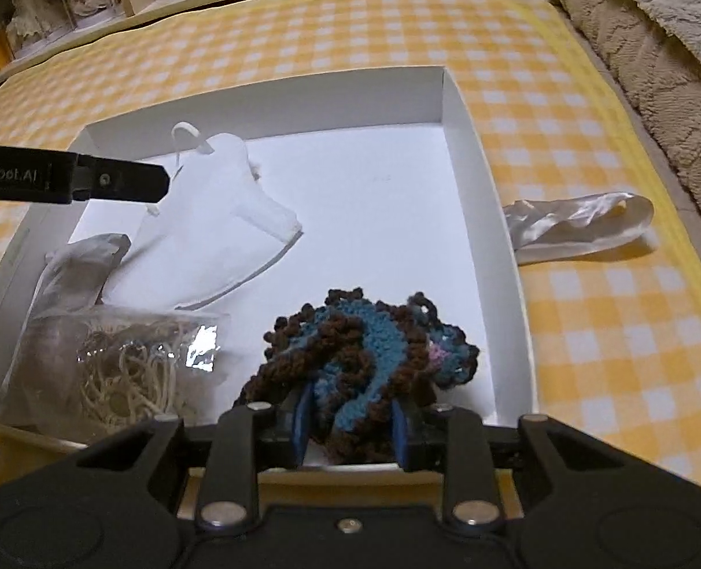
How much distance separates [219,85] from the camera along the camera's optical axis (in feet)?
1.282

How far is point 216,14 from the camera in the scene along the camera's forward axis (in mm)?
506

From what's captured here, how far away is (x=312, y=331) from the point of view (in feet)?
0.494

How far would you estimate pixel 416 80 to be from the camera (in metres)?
0.289

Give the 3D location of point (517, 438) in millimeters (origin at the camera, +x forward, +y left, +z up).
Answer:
(94, -40, -37)

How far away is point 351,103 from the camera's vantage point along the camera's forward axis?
0.306 meters

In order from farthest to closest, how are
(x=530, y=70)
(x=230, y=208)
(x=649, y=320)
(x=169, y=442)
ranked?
1. (x=530, y=70)
2. (x=230, y=208)
3. (x=649, y=320)
4. (x=169, y=442)

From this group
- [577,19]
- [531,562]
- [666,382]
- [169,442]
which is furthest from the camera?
[577,19]

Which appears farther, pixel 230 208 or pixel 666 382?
pixel 230 208

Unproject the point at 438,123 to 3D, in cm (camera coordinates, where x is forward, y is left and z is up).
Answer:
(31.0, -6.8, 12.3)

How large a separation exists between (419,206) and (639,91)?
25.9cm

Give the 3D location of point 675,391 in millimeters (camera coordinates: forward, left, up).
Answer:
(174, -172, -57)

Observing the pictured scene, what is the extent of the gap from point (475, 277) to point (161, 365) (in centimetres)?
16.6

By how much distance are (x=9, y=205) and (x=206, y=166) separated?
26.5cm

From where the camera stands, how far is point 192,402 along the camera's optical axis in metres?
0.184

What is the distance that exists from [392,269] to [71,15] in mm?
856

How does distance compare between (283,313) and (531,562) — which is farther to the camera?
(283,313)

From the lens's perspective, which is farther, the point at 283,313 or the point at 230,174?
the point at 230,174

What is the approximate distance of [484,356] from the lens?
0.659ft

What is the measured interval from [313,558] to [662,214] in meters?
0.317

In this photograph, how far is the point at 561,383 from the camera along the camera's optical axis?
0.191 meters

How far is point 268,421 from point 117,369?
0.119 metres

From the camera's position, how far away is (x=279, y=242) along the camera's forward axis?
0.843 ft
